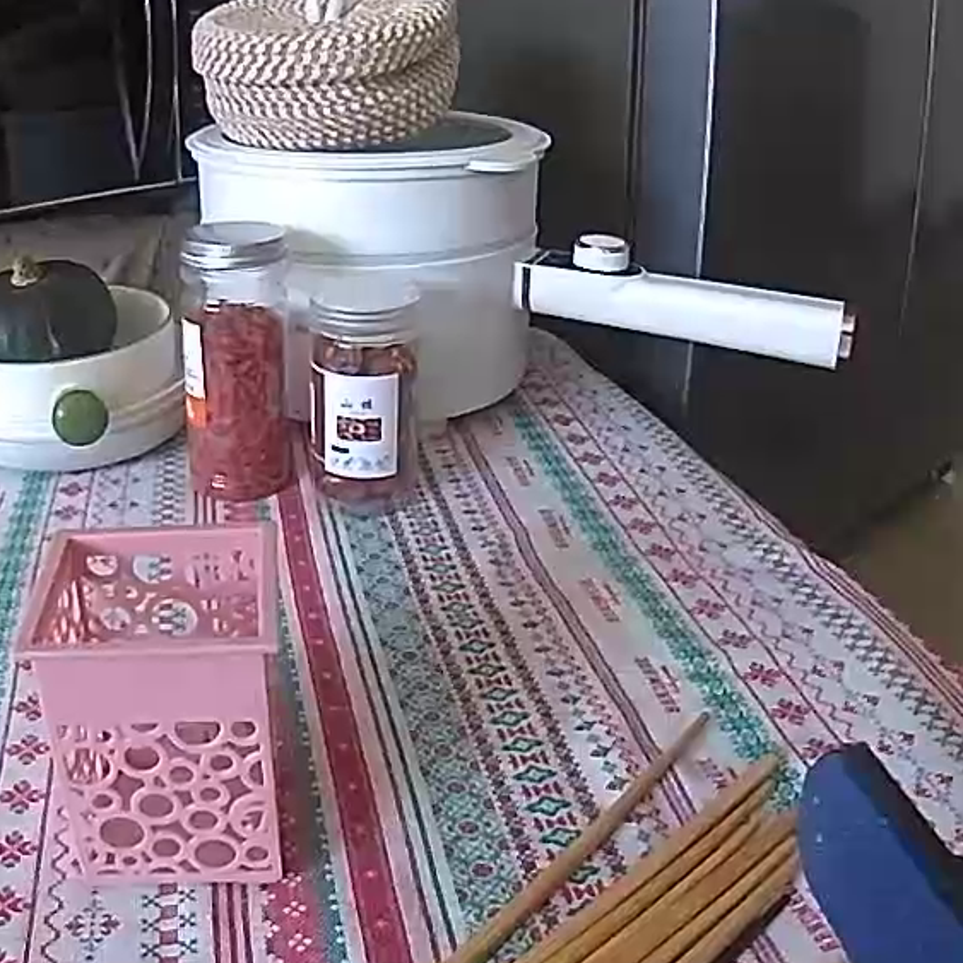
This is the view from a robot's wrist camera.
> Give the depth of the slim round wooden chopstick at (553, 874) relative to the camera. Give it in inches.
12.9 in.
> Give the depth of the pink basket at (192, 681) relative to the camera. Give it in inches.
11.6 in.
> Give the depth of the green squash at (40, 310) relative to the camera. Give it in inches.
23.6 in.
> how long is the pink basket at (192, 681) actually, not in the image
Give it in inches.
4.6 in.
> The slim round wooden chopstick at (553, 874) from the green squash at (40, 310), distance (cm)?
43.8 cm.
